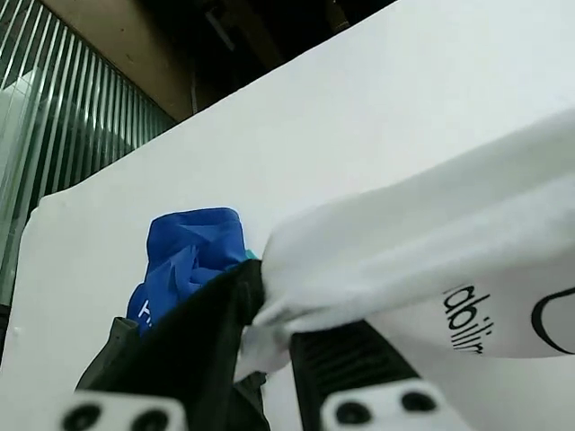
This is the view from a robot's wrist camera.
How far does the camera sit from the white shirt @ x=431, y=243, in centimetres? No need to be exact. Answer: approximately 12 centimetres
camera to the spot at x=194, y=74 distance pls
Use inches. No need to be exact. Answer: approximately 65 inches
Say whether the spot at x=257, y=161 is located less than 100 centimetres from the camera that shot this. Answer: yes
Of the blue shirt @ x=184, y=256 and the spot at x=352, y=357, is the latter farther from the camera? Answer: no
